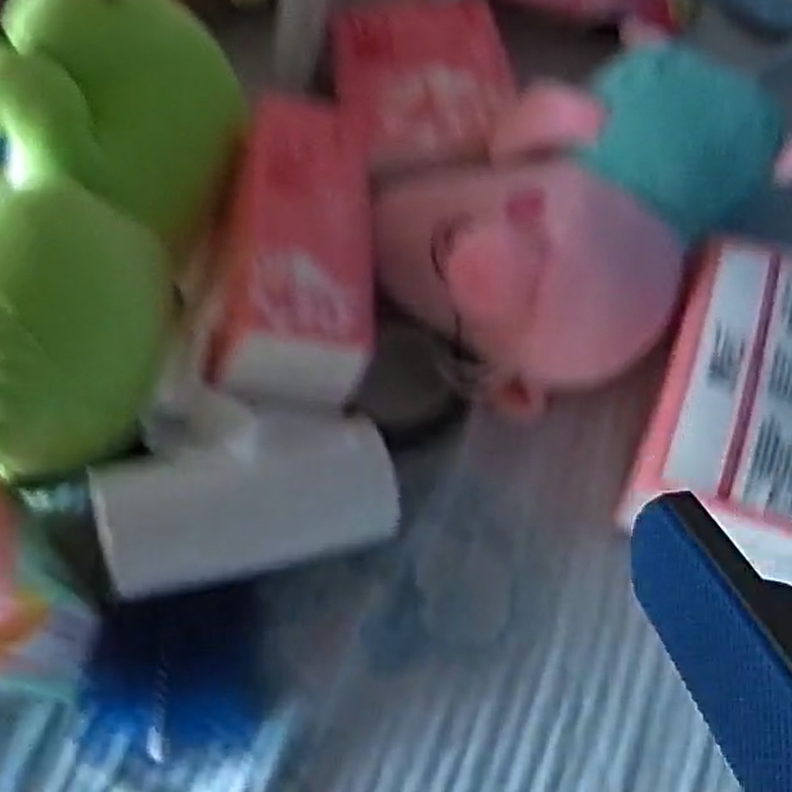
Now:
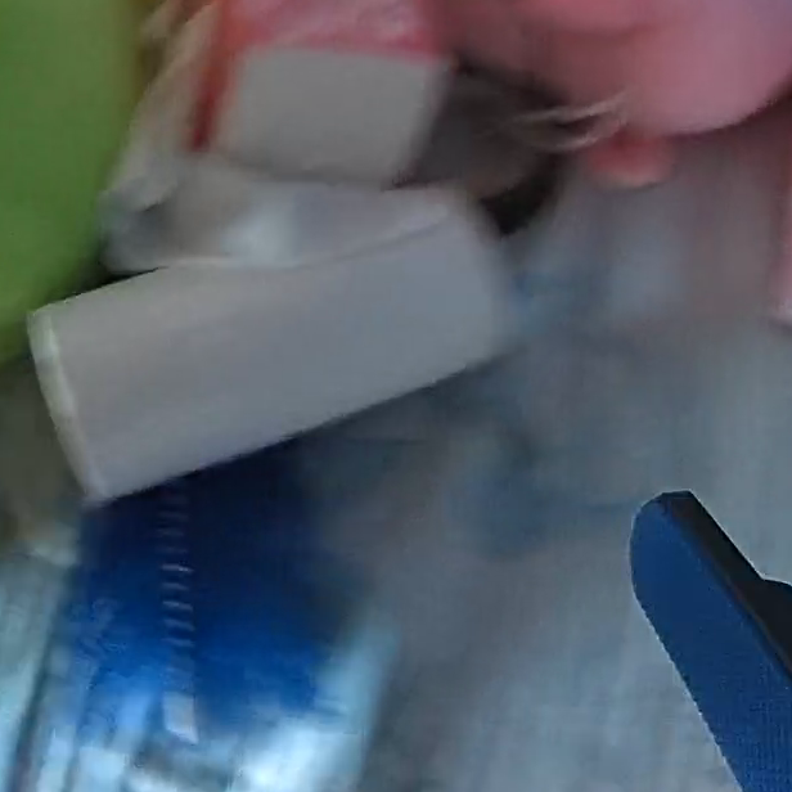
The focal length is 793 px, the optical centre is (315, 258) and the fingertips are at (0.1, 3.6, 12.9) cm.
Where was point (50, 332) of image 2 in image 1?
[98, 490]
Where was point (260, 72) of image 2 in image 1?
[254, 342]
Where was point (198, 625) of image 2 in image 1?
[171, 688]
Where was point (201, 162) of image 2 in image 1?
[210, 391]
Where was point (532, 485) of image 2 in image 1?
[416, 623]
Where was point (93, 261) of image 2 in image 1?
[132, 443]
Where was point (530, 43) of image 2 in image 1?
[455, 315]
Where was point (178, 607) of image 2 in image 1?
[160, 673]
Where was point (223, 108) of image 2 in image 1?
[226, 361]
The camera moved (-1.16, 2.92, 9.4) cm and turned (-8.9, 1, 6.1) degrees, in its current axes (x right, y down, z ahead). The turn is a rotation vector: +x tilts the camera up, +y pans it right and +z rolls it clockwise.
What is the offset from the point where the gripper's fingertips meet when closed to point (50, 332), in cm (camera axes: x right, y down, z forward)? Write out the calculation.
In image 1: (98, 490)
Lens distortion: large, but it has little effect on this depth
Corrected for the turn = (98, 490) rotated by (8.9, -1, -6.1) degrees = (110, 384)
Disparity in x = 110 - 50 = 60 px
Pixels from centre = 110 - 315 = -205 px
Depth = (focal length * move right - pixels from centre * move ahead) / disparity = (793 * (-1.16) - (-205) * 9.4) / 60 = (-919.88 - (-1927)) / 60 = 1007.12 / 60 = 16.8 cm
Right of the camera: about -5.9 cm
Down from the camera: about 1.6 cm
From the fingertips = (right, down, depth) - fingertips = (-5.9, 1.6, 16.8) - (0.1, 3.6, 12.9) = (-6.0, -2.0, 3.9) cm
Would the fingertips close on that exact spot? no
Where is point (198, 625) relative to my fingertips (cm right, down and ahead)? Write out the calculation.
In image 1: (171, 688)
Lens distortion: too large to triangulate
Depth by eye: about 17.7 cm
Right of the camera: about -2.8 cm
Down from the camera: about 9.0 cm
From the fingertips = (right, down, depth) - fingertips = (-2.8, 9.0, 17.7) - (0.1, 3.6, 12.9) = (-2.9, 5.4, 4.8) cm
Would the fingertips close on that exact spot? no
